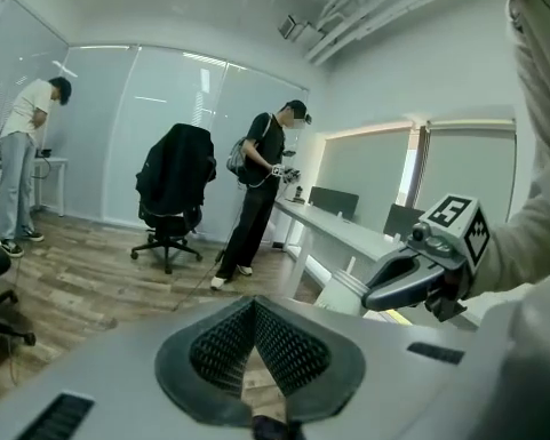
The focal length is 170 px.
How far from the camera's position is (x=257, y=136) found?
4.237ft

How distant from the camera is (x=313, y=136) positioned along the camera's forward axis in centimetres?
227.5

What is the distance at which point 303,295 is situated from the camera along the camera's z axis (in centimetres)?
155.5

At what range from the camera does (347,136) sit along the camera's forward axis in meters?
1.929

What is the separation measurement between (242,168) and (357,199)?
1037mm

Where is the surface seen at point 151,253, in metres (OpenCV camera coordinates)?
(-1.194, 0.337, 1.422)

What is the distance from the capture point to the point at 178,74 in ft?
4.807

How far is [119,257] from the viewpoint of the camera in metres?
1.154

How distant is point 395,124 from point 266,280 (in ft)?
6.238

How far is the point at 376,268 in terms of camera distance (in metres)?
0.227

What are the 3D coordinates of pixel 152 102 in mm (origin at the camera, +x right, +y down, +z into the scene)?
(-1377, -1376, 1453)

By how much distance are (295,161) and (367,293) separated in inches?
89.95

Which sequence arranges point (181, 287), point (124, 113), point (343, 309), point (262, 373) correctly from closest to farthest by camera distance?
point (343, 309), point (262, 373), point (181, 287), point (124, 113)

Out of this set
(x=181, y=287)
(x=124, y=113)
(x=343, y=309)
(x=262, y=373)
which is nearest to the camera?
(x=343, y=309)

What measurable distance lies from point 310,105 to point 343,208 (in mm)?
1565

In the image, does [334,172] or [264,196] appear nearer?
[264,196]

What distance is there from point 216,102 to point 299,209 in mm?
1605

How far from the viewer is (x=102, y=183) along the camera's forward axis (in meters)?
1.458

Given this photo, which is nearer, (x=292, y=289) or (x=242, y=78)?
(x=292, y=289)

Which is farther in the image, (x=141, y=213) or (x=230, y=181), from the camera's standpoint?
(x=230, y=181)

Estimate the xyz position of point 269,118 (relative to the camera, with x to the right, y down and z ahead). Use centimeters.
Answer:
(-3.2, -84.6, 130.9)

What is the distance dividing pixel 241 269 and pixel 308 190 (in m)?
1.457

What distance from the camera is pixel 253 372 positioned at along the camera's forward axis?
721 millimetres
